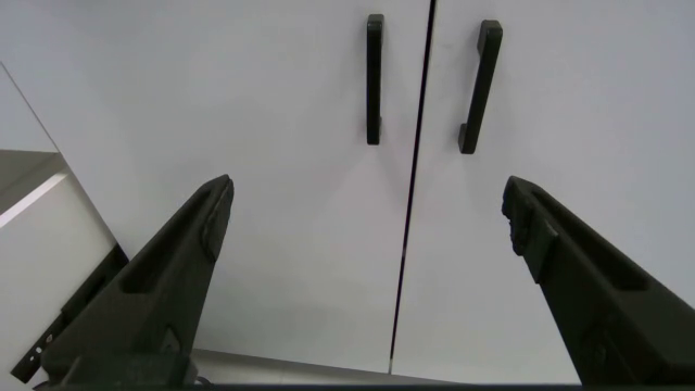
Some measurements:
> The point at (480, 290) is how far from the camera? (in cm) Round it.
I'd say 44cm.
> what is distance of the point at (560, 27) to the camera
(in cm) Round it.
The depth is 25cm.
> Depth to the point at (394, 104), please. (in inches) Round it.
Maybe 12in.
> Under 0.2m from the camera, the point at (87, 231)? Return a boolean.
False
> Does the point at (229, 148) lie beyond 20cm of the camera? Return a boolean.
True
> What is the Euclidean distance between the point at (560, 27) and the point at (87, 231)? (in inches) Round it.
It's about 22in.
